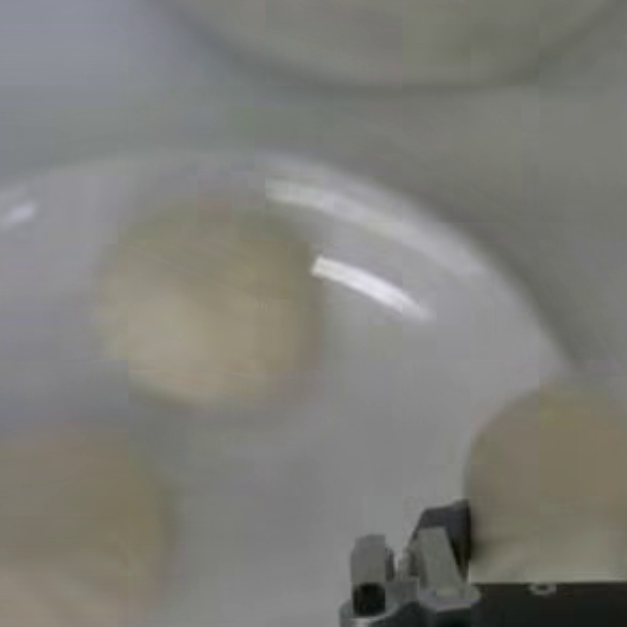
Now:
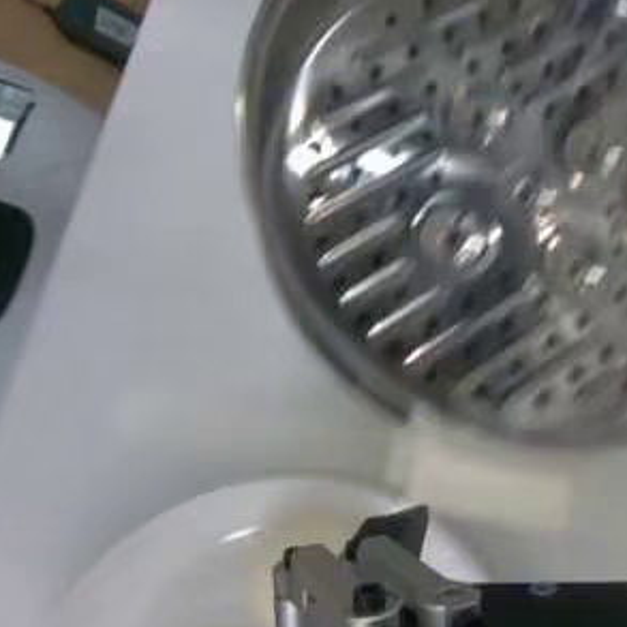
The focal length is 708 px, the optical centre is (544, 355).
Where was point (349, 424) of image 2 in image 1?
[221, 94]
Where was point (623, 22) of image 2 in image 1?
out of view
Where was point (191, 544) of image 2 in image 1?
out of view
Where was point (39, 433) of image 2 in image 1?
out of view
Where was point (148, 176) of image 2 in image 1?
out of view
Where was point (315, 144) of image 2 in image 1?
out of view
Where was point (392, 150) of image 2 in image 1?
out of view
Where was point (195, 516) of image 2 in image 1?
out of view
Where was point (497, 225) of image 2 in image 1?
out of view
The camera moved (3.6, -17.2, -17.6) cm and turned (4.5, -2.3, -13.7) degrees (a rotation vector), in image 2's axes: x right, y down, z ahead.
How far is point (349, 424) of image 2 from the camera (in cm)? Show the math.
Match in image 1: (221, 94)
Lens distortion: small
Corrected for the turn = (221, 94) rotated by (-4.5, 2.3, 13.7) degrees = (324, 96)
Parallax in y = 96 - 424 = -328 px
Pixels from centre = 96 - 355 = -259 px
Depth = (focal length * move down - pixels from centre * move ahead) / parallax = (708 * (-17.2) - (-259) * (-17.6)) / (-328) = (-12177.6 - 4558.4) / (-328) = -16736 / (-328) = 51.0 cm
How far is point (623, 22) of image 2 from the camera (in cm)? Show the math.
Match in image 1: out of view, so can't triangulate
Depth ~ 44.1 cm
